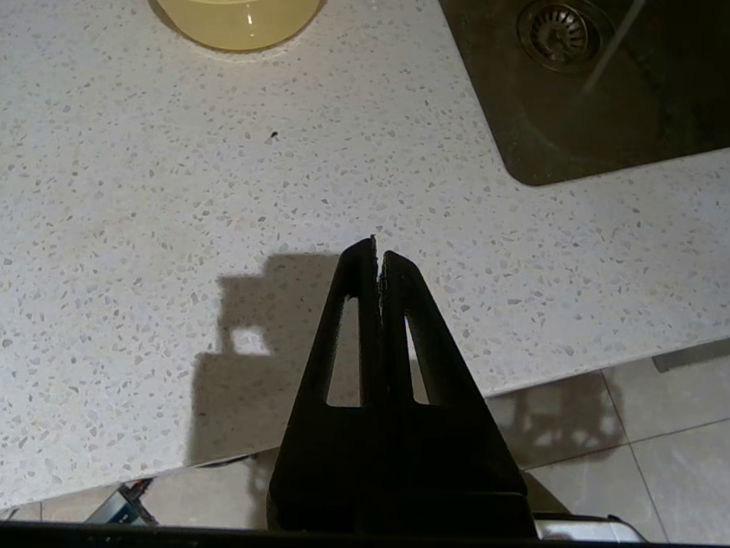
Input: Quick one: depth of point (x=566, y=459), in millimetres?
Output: Somewhere near 922 millimetres.
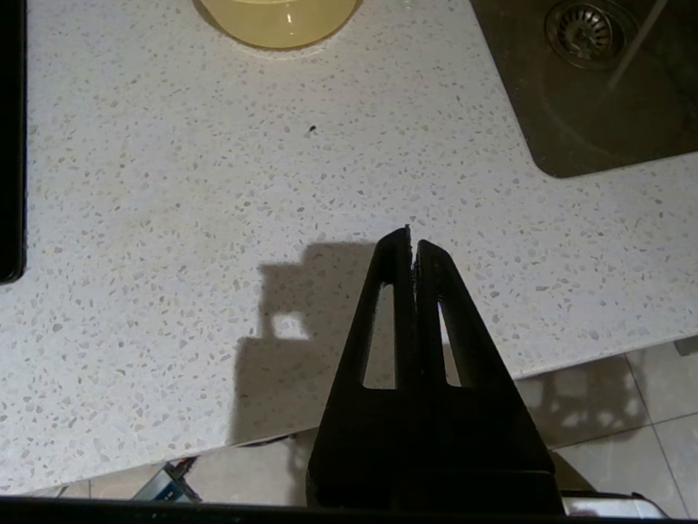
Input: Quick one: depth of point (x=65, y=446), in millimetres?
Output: Somewhere near 230 millimetres.
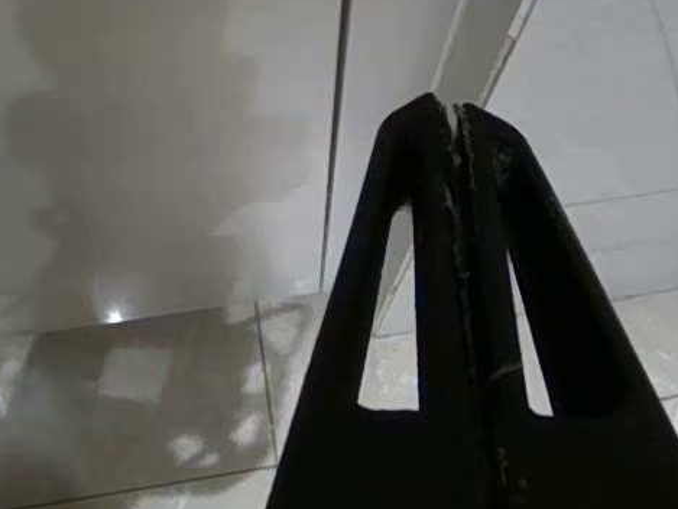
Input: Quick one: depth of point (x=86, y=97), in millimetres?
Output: Somewhere near 419 millimetres.
